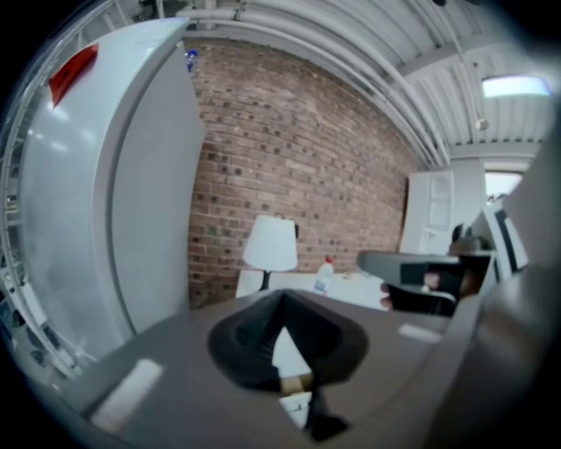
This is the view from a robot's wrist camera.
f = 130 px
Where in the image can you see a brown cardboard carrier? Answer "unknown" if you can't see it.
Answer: unknown
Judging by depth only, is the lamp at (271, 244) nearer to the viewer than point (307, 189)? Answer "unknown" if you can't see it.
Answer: Yes.
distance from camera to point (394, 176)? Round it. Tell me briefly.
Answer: The camera sees point (394, 176) at a depth of 117cm.
